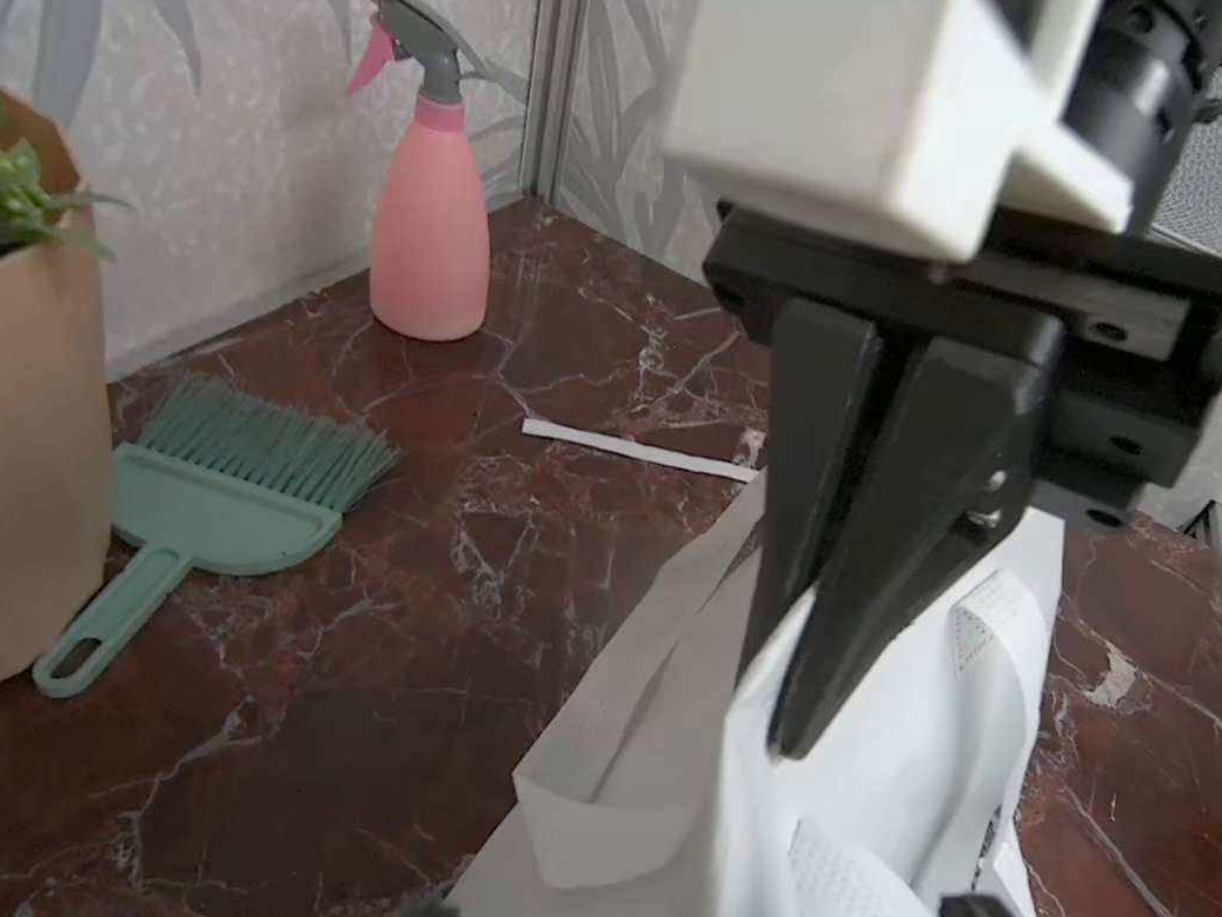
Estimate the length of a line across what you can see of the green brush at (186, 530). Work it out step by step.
True span ≈ 18.5 cm
Edge pixels: (35, 682), (302, 415)
Apparent span = √((302 - 35)² + (682 - 415)²) = 378 px
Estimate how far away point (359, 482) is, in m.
0.455
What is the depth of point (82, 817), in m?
0.307
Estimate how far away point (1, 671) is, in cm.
32.4
